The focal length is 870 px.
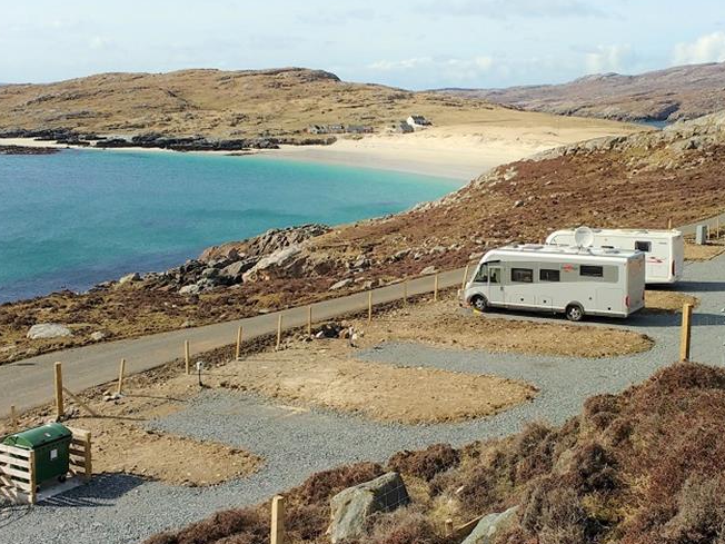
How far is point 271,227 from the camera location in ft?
240

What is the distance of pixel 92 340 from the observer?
93.9 ft

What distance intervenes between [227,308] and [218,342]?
5.83m

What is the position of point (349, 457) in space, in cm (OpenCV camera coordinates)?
(-23, 363, 1723)

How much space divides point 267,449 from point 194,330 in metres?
12.0

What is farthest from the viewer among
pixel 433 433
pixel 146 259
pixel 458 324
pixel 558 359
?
pixel 146 259

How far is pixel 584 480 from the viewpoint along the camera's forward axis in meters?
9.22

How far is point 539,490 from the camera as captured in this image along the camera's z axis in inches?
360

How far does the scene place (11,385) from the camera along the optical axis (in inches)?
972

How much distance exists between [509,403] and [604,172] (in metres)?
41.9

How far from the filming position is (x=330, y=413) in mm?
20209

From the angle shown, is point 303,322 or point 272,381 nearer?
point 272,381

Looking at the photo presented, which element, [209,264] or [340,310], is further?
[209,264]

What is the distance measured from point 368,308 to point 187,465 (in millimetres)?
12426

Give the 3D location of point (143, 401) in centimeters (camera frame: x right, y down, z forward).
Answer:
(-538, 322, 2265)

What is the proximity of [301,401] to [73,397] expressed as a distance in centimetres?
598

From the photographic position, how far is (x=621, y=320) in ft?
84.5

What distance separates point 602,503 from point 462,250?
32.3m

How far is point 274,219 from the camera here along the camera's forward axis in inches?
3015

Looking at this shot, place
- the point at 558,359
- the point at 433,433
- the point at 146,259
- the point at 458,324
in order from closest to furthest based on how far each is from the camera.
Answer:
the point at 433,433, the point at 558,359, the point at 458,324, the point at 146,259

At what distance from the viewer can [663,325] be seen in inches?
989

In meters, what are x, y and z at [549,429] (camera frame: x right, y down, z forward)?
(2.87, 2.43, 13.15)

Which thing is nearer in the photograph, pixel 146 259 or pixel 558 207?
pixel 558 207
